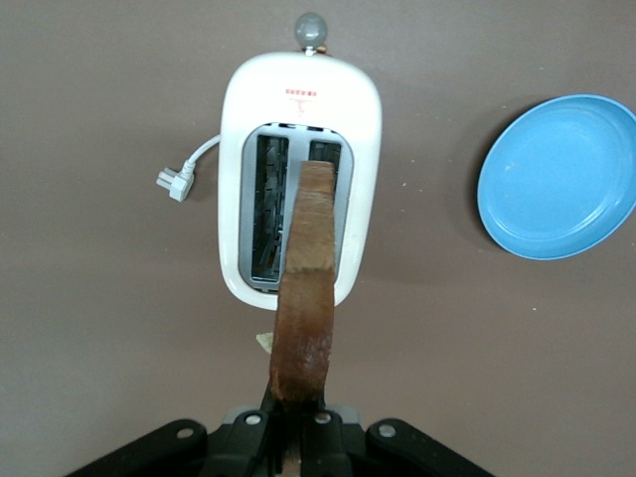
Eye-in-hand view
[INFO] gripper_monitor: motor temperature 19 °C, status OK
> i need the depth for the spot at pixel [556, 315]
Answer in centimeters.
55.0
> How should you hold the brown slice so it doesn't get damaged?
I should grip it gently and keep it lined up with the slot so it doesn't get squashed or torn.
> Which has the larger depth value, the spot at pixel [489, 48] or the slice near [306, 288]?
spot at pixel [489, 48]
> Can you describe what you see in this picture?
I see a white two-slot toaster on a brownish surface with a blue plate to its right, and my gripper is holding a brown slice that looks like bread over the toaster.
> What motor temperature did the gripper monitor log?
It logged a motor temperature of 19 °C.
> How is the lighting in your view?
The lighting is fairly even and a little dim, with soft shadows.
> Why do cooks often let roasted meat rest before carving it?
Resting helps the meat hold on to its juices when it is cut.
